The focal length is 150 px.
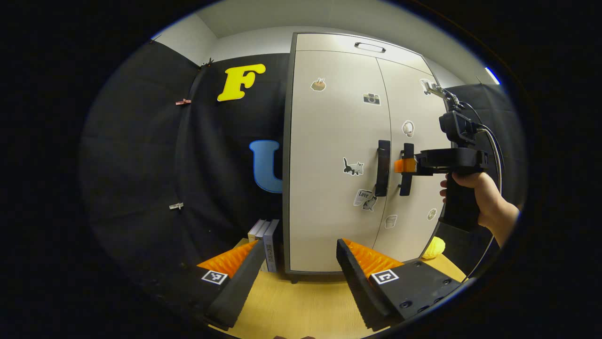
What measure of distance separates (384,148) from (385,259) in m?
0.274

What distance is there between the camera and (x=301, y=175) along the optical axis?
0.354 meters

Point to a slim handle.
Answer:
[370,46]

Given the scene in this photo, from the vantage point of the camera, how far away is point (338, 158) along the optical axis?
0.340 m

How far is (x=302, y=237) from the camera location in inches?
14.89

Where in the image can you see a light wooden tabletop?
[301,306]

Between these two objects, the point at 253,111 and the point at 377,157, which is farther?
the point at 253,111

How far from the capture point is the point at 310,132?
338 millimetres

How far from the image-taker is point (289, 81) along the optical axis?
0.323 metres

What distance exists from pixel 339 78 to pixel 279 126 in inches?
17.07

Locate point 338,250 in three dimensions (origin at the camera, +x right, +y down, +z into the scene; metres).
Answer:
(0.041, 0.093, 0.132)

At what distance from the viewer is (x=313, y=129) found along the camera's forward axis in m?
0.337

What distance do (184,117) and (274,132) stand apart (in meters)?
0.561

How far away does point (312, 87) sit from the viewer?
0.323 m

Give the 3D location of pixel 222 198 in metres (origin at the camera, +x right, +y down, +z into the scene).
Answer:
(-0.427, 0.167, 0.740)

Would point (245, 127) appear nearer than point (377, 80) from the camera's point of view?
No

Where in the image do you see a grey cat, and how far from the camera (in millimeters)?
(352,166), 339 millimeters

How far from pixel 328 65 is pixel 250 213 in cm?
81.6

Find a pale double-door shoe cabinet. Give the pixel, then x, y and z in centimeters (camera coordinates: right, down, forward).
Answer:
[336,155], at (8.6, -4.4, 33.9)

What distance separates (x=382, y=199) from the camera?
1.113ft
